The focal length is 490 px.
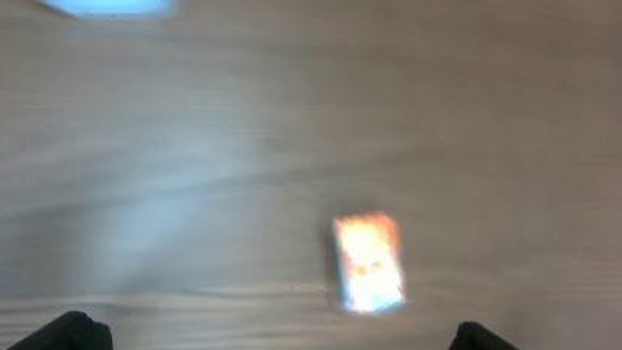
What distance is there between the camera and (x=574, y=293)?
0.545 meters

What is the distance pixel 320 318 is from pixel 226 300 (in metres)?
0.084

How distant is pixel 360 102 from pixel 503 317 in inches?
10.07

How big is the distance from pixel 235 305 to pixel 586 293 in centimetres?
39.3

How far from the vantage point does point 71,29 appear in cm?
37.1

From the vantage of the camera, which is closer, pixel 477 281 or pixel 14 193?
pixel 14 193

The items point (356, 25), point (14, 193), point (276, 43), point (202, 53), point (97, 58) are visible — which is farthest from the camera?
point (356, 25)

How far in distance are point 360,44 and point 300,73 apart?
75 millimetres

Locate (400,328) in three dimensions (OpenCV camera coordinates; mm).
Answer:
(80, 138, 451)

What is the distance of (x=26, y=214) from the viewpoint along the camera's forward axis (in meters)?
0.340

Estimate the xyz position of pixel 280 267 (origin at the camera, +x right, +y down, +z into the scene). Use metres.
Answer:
(-0.026, 0.077, 0.413)

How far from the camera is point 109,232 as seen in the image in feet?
1.186

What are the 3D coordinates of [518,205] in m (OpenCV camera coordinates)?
(0.217, 0.032, 0.531)

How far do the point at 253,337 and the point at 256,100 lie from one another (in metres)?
0.198

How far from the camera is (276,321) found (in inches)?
15.94

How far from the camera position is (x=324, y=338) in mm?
420

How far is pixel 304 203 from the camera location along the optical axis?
43.1 centimetres

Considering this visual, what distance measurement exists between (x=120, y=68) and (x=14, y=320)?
0.660 ft

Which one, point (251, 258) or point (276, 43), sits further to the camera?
point (276, 43)

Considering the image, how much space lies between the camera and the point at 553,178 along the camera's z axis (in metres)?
0.558

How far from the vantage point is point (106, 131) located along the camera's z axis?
1.218 ft

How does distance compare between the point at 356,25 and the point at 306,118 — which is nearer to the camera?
the point at 306,118

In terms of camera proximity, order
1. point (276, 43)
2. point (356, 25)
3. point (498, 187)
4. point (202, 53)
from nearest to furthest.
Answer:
point (202, 53) < point (276, 43) < point (356, 25) < point (498, 187)
